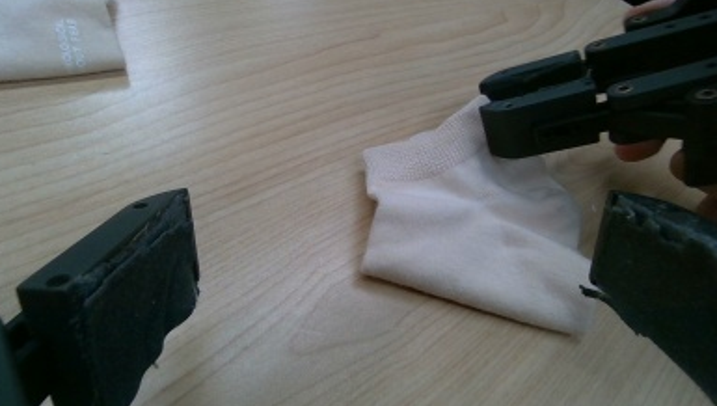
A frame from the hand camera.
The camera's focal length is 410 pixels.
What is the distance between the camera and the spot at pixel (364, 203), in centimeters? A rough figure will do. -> 16 centimeters from the camera.
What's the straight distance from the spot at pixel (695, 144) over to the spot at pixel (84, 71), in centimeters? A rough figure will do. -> approx 22 centimeters
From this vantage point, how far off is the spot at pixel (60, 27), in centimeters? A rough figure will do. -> Looks like 16 centimeters.
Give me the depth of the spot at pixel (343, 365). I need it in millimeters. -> The camera is 119 millimeters from the spot at pixel (343, 365).
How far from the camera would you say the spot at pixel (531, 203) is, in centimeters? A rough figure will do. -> Around 17 centimeters.
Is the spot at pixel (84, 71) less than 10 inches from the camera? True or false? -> True
